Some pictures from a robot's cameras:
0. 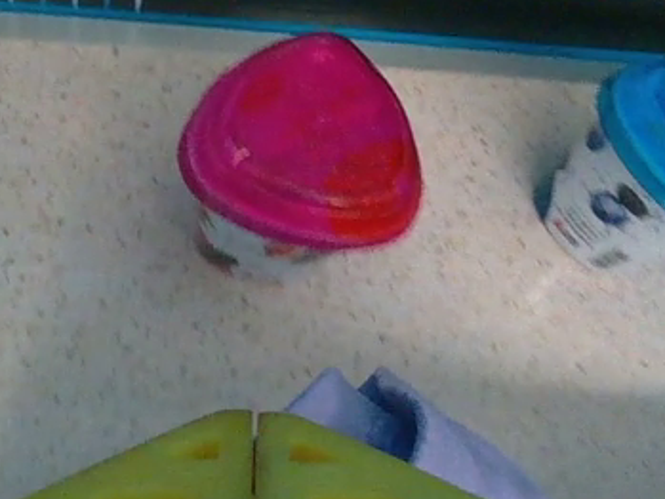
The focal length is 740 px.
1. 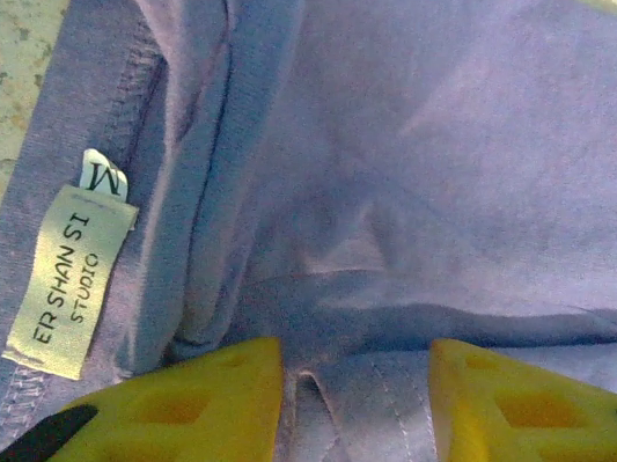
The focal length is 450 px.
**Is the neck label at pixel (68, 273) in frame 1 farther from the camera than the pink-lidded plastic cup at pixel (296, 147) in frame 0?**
No

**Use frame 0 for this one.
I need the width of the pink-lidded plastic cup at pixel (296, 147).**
Approx. 9.4 centimetres

